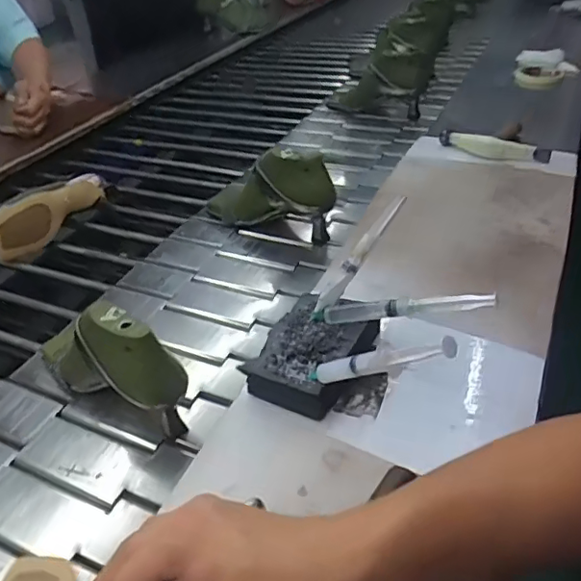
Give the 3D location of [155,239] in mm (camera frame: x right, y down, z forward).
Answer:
(-218, -83, 907)

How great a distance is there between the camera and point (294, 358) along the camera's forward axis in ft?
1.67

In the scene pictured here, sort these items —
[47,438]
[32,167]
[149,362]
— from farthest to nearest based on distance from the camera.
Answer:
[32,167] > [47,438] > [149,362]

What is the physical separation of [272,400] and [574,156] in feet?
2.24

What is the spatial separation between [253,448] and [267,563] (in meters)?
0.17

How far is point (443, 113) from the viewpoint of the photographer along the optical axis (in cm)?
112.2

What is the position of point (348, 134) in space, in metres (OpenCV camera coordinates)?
(0.121, -0.324, 1.163)

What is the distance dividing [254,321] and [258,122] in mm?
738

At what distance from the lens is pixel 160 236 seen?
2.986ft

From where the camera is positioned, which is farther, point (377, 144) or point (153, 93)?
point (153, 93)

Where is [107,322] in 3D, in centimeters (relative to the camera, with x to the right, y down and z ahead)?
(-16.6, 2.9, 50.8)

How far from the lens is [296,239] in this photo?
33.43 inches

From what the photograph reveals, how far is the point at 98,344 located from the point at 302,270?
32.7cm

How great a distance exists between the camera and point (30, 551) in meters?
0.47

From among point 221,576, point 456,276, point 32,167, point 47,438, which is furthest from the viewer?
point 32,167

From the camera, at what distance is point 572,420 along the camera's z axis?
37.8 centimetres

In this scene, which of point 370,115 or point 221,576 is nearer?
point 221,576

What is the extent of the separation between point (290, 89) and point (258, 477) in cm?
116.9

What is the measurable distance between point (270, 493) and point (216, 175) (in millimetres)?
734

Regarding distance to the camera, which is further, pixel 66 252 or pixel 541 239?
pixel 66 252

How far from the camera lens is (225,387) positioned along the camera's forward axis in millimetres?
641

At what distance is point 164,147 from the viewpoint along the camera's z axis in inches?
47.02

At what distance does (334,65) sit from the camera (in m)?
1.42
